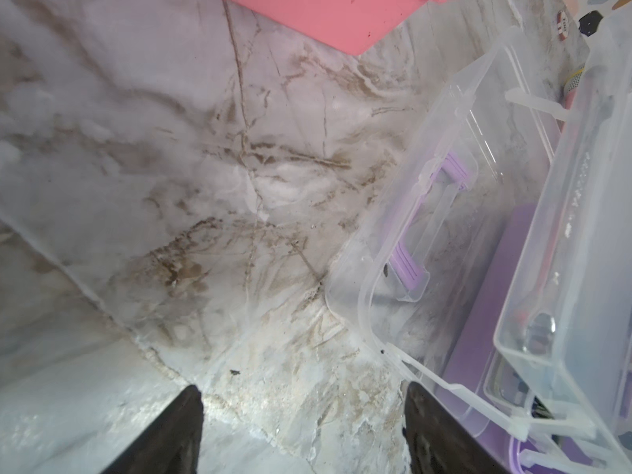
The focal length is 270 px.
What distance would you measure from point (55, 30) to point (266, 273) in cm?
14.0

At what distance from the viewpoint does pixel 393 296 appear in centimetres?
22.6

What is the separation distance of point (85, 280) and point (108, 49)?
3.91 inches

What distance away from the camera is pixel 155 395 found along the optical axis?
0.127 meters

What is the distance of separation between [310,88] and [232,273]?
0.125 m

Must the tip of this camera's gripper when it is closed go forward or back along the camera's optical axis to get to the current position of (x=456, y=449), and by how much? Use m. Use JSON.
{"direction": "back", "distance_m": 0.029}

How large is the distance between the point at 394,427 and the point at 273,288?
16.7cm

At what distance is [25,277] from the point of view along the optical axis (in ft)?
0.336

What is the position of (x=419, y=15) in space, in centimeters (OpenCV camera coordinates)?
(9.1, -18.4, 24.9)

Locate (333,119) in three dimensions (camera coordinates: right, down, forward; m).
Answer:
(0.012, -0.078, 0.193)

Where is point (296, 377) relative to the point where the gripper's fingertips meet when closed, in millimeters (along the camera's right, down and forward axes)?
(-9, 33, 79)

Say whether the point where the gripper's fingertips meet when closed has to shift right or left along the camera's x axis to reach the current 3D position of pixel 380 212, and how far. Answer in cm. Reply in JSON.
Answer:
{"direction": "right", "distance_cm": 5.6}

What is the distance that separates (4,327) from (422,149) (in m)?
0.287

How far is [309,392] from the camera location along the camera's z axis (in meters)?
0.177

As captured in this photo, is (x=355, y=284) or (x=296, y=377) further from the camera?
(x=355, y=284)

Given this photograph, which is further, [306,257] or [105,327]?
[306,257]

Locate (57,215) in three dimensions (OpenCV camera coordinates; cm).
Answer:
(-11.1, -0.9, 10.9)

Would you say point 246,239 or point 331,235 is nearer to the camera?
point 246,239

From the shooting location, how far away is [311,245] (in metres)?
0.180

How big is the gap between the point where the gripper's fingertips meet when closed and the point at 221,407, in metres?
0.081

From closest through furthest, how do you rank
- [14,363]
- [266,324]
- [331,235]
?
[14,363]
[266,324]
[331,235]

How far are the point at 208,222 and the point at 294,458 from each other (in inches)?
6.04

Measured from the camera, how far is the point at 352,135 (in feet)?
0.666

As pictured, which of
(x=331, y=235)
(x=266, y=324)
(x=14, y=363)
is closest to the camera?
(x=14, y=363)

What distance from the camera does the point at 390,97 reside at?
8.89 inches

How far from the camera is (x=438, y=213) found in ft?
0.863

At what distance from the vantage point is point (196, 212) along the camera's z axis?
141 millimetres
